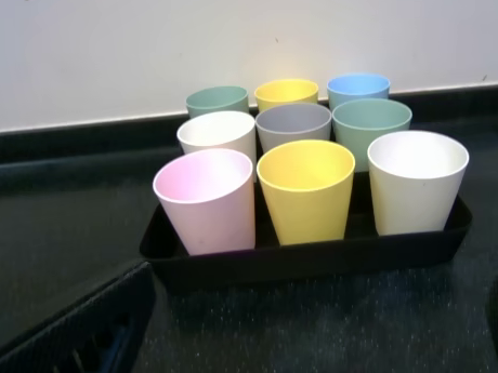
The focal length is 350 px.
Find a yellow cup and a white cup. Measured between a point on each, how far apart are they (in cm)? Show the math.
Yellow cup: at (305, 168), depth ≈ 29.7 cm
White cup: at (419, 158), depth ≈ 29.5 cm
Gap in the image plane ≈ 9.6 cm
Depth gap = 29.7 − 29.5 = 0.2 cm
Straight-line distance = √(gap in the image plane² + depth gap²) = √(9.6² + 0.2²) = 9.6 cm
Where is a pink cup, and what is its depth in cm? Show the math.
Position in the image: (202, 183)
Edge pixels: (200, 151), (211, 252)
Size in the image = √((211 − 200)² + (252 − 151)²) = 102 px
Physical size ≈ 8.0 cm
Distance = focal length × physical size / size in the image = 350 × 8.0 / 102 = 27.5 cm
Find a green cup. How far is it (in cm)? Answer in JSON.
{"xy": [368, 118], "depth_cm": 37.9}
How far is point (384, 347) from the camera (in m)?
0.232
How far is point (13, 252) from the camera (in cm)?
33.6
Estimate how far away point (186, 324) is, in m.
0.257
